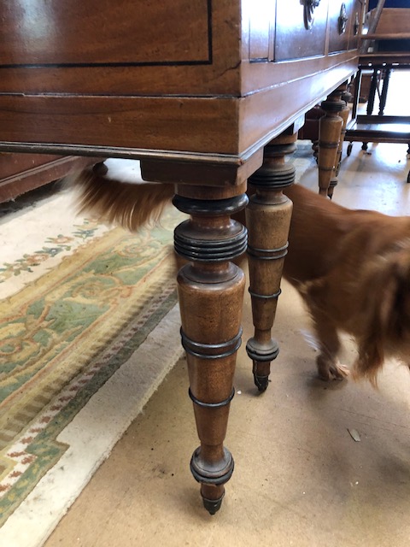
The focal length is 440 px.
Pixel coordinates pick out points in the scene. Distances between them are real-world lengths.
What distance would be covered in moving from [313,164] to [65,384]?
2.11 meters

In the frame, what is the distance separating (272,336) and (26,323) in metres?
0.66

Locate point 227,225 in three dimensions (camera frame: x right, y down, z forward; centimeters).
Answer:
(3, -6, 50)

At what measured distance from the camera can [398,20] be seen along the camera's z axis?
2139mm

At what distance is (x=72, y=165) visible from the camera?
1782 mm

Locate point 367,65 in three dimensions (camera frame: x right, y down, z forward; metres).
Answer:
(0.89, -1.14, 2.38)

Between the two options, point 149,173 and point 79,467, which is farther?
point 79,467

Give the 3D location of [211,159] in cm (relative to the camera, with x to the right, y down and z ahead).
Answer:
(1, -10, 39)

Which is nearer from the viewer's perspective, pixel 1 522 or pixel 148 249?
pixel 1 522

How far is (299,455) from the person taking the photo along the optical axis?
2.70ft

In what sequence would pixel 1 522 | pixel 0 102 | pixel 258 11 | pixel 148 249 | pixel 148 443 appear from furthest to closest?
pixel 148 249 > pixel 148 443 > pixel 1 522 > pixel 0 102 > pixel 258 11

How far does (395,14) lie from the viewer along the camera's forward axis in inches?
84.9

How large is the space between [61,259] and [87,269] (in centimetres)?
13

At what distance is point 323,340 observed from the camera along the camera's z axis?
0.94m

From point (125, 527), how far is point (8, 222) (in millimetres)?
1479

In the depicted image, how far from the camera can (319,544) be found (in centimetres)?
68

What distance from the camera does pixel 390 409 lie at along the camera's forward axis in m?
0.92

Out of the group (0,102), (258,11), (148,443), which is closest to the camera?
(258,11)

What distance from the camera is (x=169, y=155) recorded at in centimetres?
40

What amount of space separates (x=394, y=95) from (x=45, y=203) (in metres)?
4.88

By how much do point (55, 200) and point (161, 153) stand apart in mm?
1849

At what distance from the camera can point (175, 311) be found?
1.24 metres

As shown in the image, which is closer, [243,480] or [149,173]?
[149,173]
